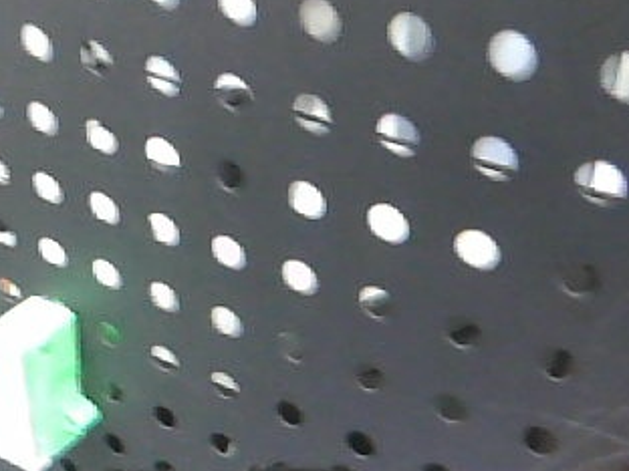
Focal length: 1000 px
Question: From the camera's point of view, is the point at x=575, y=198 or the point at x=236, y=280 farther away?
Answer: point at x=236, y=280

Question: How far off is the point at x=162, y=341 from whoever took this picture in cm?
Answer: 22.4

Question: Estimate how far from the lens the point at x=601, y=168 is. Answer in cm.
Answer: 16.2

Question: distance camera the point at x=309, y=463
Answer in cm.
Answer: 21.4

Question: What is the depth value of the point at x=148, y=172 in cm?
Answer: 20.7

